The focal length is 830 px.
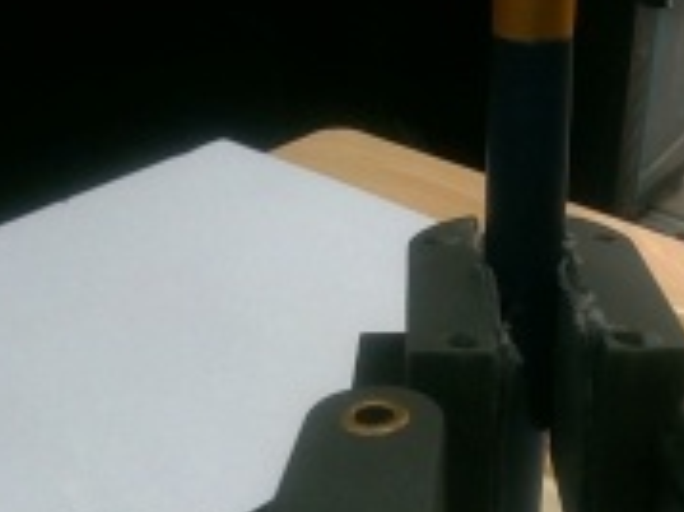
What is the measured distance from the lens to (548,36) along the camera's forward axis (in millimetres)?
88

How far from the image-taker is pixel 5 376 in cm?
39.5

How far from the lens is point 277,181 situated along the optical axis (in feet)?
1.79

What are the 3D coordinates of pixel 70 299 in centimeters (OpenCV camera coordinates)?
(-13.6, 2.3, 44.5)

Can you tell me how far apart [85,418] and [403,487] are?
0.32m

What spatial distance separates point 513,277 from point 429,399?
2.6cm

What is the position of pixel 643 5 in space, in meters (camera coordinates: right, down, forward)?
(0.523, -0.434, 1.411)

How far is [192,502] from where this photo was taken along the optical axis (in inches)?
12.40

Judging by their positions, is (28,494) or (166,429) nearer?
(28,494)

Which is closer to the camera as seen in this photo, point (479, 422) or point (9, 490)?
point (479, 422)

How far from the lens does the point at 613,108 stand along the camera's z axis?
148.5cm

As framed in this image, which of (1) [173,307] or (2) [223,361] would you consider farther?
(1) [173,307]

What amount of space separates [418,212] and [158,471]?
264mm

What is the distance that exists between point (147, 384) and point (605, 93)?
1.28 m

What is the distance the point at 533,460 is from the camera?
0.10 metres

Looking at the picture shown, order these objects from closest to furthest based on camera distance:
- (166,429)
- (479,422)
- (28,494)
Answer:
(479,422), (28,494), (166,429)

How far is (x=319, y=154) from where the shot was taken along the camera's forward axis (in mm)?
628

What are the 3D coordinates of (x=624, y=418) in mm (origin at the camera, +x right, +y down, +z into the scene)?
(27, 16, 77)

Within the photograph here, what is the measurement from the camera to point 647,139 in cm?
164.2

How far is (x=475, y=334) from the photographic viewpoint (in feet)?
0.27

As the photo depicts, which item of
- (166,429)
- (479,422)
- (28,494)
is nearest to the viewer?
(479,422)

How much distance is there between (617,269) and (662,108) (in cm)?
171.5

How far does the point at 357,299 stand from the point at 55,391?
0.475 feet
